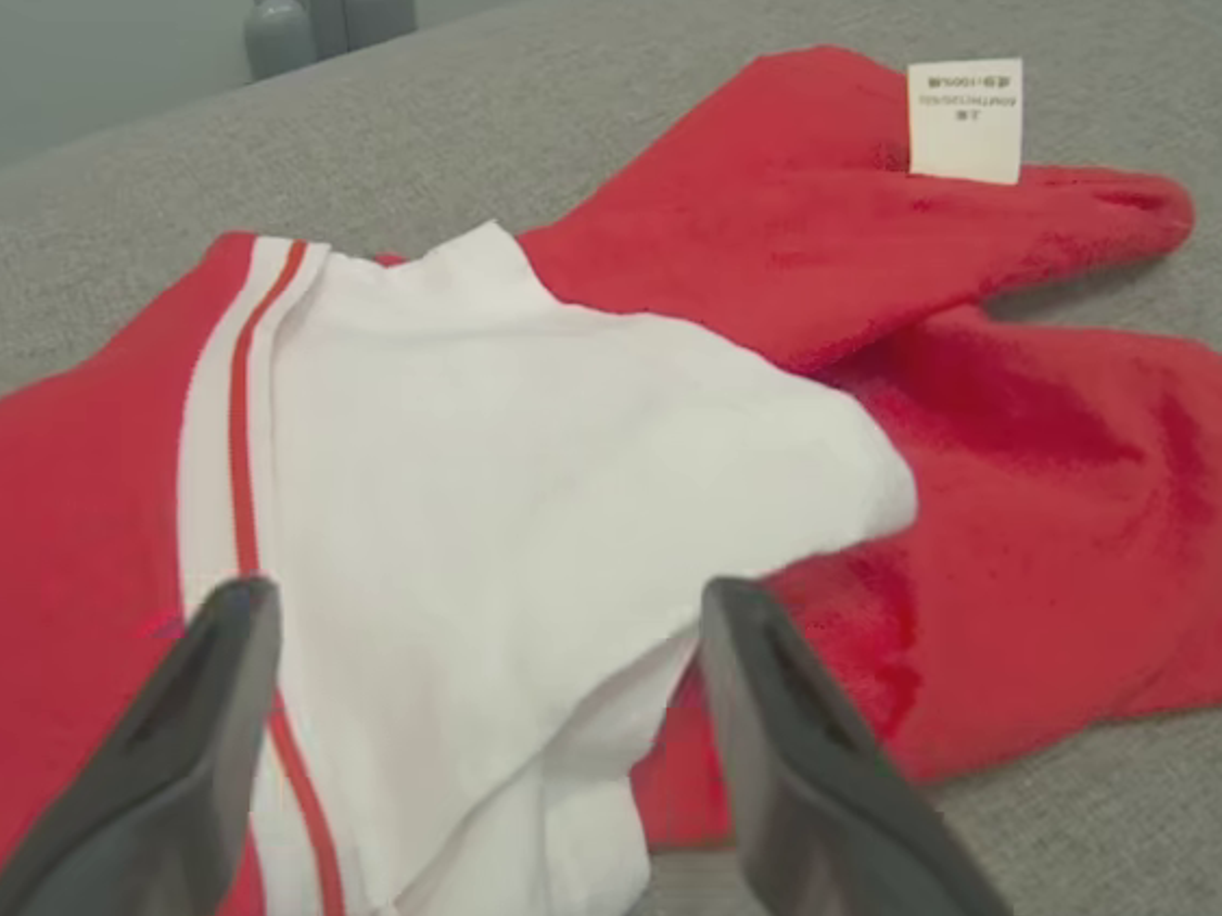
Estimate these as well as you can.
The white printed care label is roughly 0.025 metres across.
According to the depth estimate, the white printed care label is 0.241 metres from the camera.
